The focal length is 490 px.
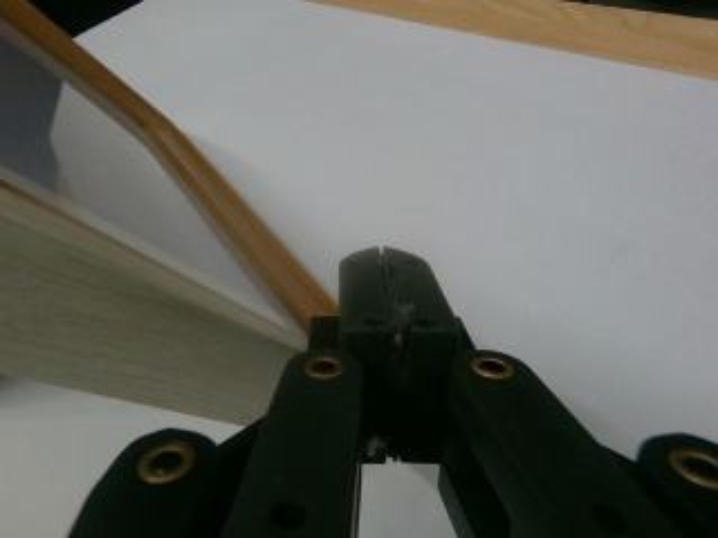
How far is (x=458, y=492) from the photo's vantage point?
0.243 ft

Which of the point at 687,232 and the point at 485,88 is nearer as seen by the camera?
the point at 687,232

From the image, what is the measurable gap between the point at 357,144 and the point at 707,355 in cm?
18.1

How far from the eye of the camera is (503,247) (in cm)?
20.3

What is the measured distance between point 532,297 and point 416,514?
0.089 metres

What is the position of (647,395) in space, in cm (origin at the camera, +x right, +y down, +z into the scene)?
(8.9, 3.9, 15.6)

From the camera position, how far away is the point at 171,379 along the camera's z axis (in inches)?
3.78

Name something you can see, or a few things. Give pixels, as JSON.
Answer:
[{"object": "board", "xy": [25, 303]}]

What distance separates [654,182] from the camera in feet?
0.695

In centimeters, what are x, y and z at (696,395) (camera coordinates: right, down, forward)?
(10.3, 3.9, 15.4)

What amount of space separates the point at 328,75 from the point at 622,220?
0.674 feet

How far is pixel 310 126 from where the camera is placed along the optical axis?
0.286 meters

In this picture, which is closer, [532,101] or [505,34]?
[532,101]

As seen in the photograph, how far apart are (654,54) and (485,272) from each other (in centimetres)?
21.7

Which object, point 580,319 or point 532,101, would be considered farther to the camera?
point 532,101

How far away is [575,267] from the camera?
191 mm

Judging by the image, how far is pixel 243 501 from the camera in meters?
0.050

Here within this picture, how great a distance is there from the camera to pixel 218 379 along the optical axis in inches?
4.03
